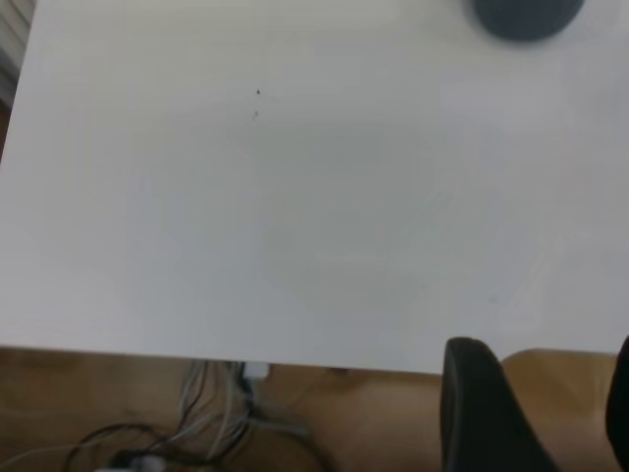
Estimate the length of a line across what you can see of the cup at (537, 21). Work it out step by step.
True span ≈ 7.9 cm
Opposite edges: (479, 21), (571, 21)
Span in the image = 571 - 479 = 92 px
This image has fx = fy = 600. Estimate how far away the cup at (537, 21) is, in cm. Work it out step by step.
Distance = focal length × true span / span in the image = 600 × 7.9 / 92 = 51.5 cm
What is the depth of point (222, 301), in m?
0.497
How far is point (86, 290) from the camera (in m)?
0.506
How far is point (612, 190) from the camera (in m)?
0.498
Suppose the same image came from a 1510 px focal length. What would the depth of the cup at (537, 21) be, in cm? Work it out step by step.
Distance = focal length × true span / span in the image = 1510 × 7.9 / 92 = 129.7 cm
